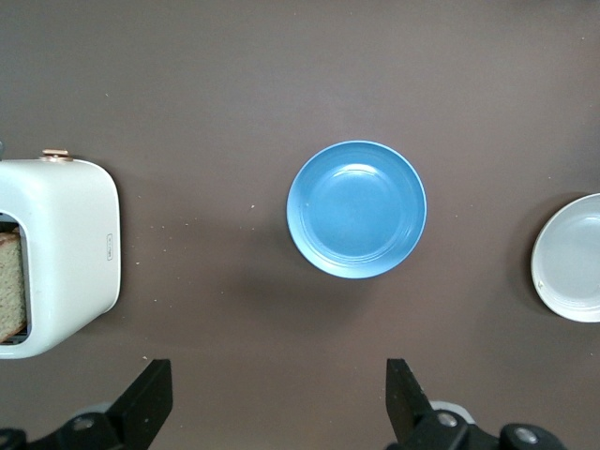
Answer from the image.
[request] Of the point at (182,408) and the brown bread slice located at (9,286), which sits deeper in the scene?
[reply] The point at (182,408).
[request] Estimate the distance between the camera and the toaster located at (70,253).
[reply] 16.6 in.
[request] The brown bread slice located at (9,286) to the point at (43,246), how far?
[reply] 2.1 in.
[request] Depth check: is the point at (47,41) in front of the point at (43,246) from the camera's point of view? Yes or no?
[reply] No.
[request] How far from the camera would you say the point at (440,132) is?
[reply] 20.6 in.
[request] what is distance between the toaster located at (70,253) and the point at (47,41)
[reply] 12.3 in.
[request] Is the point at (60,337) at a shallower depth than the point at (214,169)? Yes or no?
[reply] Yes.
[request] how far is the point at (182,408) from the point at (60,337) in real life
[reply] 10.1 in.
